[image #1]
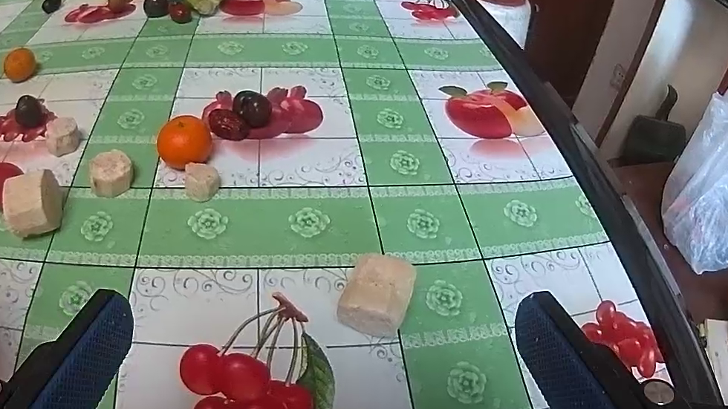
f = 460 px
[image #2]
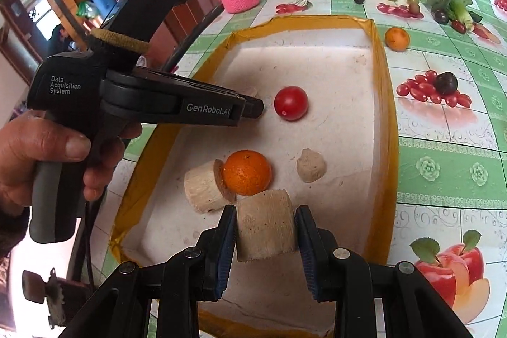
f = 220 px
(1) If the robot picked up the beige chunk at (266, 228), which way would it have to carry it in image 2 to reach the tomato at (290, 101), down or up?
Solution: up
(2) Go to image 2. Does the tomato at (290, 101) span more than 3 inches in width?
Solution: no
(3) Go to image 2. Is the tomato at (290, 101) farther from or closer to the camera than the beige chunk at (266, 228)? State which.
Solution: farther
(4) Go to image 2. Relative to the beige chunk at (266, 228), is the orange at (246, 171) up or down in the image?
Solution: up
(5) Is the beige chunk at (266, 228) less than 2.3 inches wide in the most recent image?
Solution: yes
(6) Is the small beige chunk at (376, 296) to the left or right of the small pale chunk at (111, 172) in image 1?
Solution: right
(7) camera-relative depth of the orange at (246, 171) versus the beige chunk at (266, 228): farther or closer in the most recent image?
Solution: farther
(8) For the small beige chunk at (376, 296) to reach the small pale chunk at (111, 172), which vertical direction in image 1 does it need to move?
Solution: up
